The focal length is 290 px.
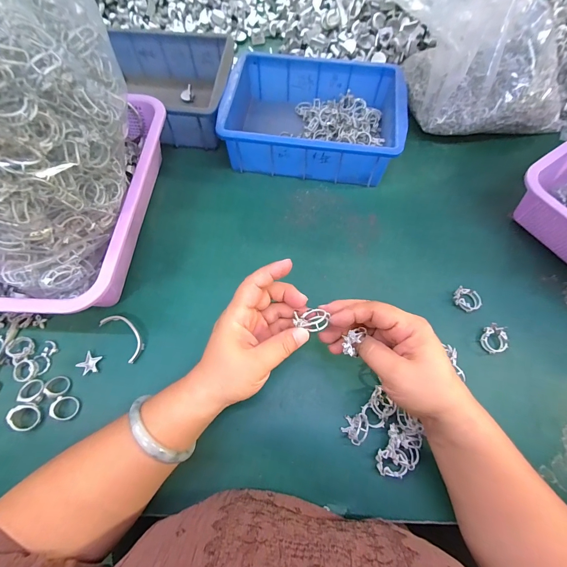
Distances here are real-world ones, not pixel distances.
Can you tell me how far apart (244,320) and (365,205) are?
0.861 feet

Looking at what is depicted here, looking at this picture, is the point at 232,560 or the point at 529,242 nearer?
the point at 232,560

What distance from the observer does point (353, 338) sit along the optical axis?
0.835 feet

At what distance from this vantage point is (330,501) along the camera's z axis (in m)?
0.277

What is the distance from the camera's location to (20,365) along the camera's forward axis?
0.317 meters

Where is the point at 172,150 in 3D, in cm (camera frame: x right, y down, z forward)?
(-17.1, -20.6, 45.2)

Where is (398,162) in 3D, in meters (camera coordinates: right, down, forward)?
(0.175, -0.184, 0.444)

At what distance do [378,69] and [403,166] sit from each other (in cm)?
14.4

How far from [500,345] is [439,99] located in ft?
1.120

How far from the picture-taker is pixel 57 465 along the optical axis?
0.767 feet

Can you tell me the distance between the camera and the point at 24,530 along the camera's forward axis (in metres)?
0.206

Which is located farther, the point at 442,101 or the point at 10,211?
the point at 442,101

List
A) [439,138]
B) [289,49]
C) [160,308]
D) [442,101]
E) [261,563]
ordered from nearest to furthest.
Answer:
[261,563] → [160,308] → [442,101] → [439,138] → [289,49]

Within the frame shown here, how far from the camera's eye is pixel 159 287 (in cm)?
36.5

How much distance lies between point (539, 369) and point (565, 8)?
58.8cm

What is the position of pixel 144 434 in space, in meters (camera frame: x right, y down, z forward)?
(-0.111, 0.121, 0.235)

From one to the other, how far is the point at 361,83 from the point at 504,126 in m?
0.218

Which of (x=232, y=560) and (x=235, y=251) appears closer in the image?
(x=232, y=560)

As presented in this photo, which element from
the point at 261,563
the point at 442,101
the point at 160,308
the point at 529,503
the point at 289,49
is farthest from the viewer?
the point at 289,49

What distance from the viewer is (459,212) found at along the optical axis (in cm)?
40.8

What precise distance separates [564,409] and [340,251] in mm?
293

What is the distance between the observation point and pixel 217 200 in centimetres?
42.2

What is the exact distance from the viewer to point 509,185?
1.389ft
